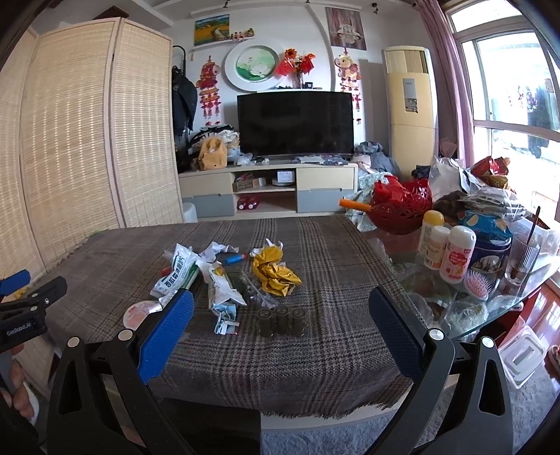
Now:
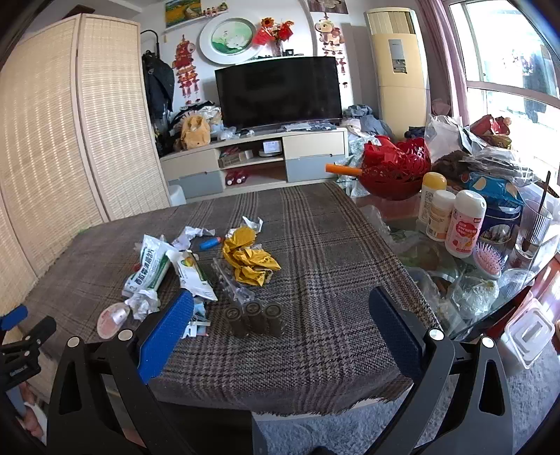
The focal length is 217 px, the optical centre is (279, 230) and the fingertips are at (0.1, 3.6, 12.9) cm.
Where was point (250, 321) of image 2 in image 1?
[276, 322]
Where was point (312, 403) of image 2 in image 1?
[321, 400]
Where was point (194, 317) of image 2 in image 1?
[224, 318]
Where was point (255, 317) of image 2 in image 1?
[283, 318]
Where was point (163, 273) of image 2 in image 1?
[192, 279]
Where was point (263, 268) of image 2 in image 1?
[287, 282]
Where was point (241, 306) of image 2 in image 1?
[272, 309]
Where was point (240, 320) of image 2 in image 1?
[270, 320]
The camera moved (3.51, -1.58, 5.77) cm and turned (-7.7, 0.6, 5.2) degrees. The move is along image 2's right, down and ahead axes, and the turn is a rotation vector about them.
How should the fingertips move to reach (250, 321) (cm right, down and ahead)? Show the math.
Match in image 1: (276, 322)
Lens distortion: small
With the camera's turn undone = (276, 322) rotated by (7.7, -0.6, -5.2) degrees = (281, 289)
Shift in y = 289 - 321 = -32 px
Pixels from centre = 289 - 230 = 59 px
Depth = (focal length * move down - pixels from centre * move ahead) / shift = (217 * (-1.58) - 59 * 5.77) / (-32) = (-342.86 - 340.43) / (-32) = -683.29 / (-32) = 21.4 cm
Right of the camera ≈ -3.1 cm
Down from the camera ≈ 9.6 cm
From the fingertips = (right, down, depth) - fingertips = (-3.1, 9.6, 21.4) - (0.1, 3.6, 12.9) = (-3.2, 6.0, 8.5) cm
Is that point where the fingertips would close? no
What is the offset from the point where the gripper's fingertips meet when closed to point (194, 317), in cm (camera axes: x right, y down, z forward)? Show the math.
Match in image 1: (224, 318)
Lens distortion: too large to triangulate
Estimated depth ≈ 22.9 cm
Right of the camera ≈ -10.1 cm
Down from the camera ≈ 10.4 cm
From the fingertips = (right, down, depth) - fingertips = (-10.1, 10.4, 22.9) - (0.1, 3.6, 12.9) = (-10.2, 6.8, 10.0) cm
Is that point where the fingertips would close? no
